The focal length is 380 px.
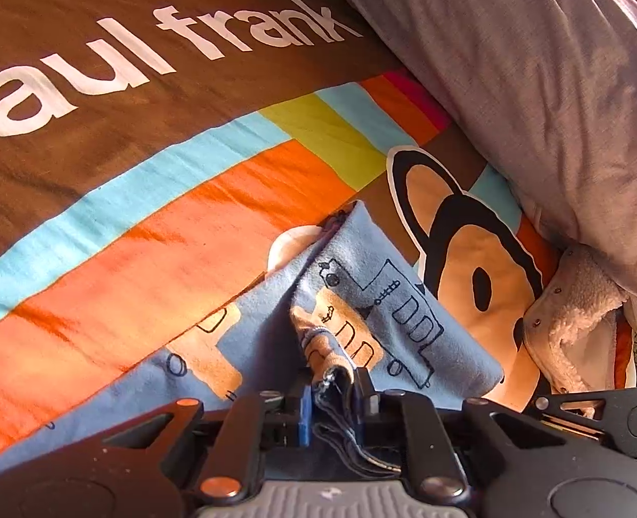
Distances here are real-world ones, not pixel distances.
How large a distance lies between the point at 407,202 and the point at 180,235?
0.596ft

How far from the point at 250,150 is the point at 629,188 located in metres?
0.34

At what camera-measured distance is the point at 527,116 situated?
1.044 ft

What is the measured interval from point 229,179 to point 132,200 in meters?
0.06

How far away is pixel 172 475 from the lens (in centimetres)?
6.3

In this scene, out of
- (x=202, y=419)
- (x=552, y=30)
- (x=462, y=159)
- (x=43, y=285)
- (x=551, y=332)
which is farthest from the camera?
(x=462, y=159)

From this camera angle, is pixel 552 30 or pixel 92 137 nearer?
pixel 92 137

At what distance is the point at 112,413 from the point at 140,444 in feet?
0.20

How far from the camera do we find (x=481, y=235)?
0.34 m

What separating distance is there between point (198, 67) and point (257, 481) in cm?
24.0

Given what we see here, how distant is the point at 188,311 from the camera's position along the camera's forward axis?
0.16 m

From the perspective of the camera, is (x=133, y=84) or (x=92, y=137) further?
(x=133, y=84)

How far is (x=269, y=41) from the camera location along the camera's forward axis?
0.27 metres

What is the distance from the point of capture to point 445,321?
212mm

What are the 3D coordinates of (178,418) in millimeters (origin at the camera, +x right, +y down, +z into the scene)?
(-34, 38, 81)

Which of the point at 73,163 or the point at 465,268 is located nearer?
the point at 73,163

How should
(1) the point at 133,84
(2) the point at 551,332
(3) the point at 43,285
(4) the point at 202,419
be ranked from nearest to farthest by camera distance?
(4) the point at 202,419 < (3) the point at 43,285 < (1) the point at 133,84 < (2) the point at 551,332

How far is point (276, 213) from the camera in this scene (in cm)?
21.2

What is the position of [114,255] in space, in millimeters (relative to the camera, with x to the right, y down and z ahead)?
(-90, -3, 151)

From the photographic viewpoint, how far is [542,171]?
35.7cm

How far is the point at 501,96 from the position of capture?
1.062 ft

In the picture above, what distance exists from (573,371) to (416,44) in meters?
0.37

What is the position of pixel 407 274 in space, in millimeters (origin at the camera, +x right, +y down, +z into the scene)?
(49, 8, 208)
